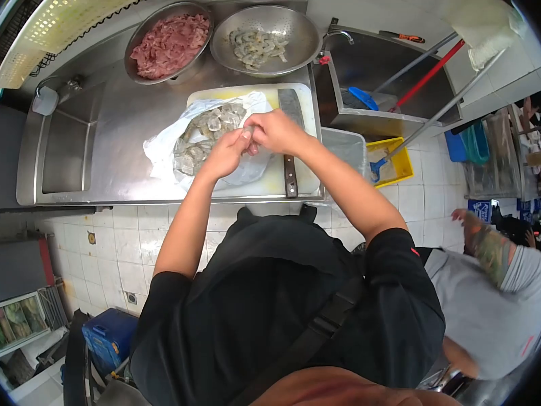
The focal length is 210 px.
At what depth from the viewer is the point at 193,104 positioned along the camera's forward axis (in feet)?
1.737

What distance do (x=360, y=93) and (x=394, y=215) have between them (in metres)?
0.960

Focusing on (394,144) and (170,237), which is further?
(394,144)

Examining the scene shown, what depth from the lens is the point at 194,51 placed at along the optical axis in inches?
18.38

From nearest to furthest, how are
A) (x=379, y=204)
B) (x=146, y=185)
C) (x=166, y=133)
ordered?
(x=379, y=204), (x=166, y=133), (x=146, y=185)

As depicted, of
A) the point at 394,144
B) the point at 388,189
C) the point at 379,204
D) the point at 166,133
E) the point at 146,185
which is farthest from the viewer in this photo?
the point at 388,189

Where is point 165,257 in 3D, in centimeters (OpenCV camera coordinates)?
(-20.1, 10.7, 35.5)

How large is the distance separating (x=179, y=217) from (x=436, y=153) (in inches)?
82.07

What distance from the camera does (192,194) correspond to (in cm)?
37.3

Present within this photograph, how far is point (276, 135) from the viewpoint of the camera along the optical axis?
1.179ft

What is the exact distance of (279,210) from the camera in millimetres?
1360

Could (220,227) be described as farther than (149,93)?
Yes

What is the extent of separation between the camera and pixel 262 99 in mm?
526

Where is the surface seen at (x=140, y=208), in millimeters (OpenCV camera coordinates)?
(-1048, 57, 1452)

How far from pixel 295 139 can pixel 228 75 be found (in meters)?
0.429

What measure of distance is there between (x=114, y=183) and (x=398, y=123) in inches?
54.87

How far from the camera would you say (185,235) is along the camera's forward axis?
0.360 meters

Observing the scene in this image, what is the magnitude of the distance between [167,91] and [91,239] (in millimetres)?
1749

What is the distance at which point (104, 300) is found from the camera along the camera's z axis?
145.1 cm

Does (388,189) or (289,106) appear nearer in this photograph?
(289,106)

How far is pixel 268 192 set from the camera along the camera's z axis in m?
0.566

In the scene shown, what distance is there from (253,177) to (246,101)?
0.215 meters

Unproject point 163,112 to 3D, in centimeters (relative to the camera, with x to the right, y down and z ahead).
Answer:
(-38.0, -32.3, 62.1)
